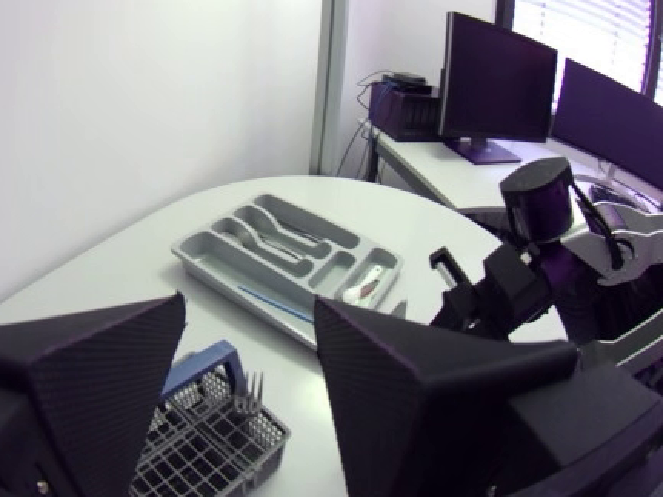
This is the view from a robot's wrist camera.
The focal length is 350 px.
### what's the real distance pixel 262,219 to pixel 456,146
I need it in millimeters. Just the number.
993

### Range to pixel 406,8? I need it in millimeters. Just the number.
1634

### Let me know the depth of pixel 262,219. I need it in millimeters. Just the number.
735

